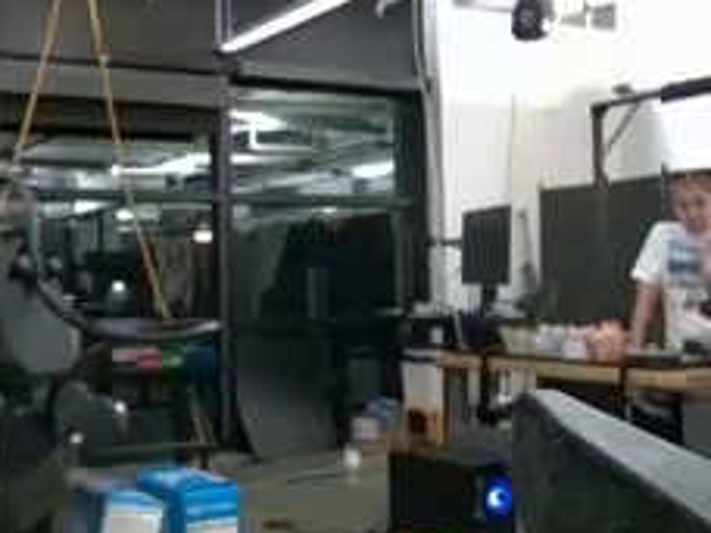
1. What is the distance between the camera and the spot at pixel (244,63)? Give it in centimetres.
501
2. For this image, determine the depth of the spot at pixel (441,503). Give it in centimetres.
355
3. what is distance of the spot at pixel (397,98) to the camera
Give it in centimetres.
534
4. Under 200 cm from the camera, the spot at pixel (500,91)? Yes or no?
No
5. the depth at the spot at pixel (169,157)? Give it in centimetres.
484
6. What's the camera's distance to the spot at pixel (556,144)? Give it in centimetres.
519
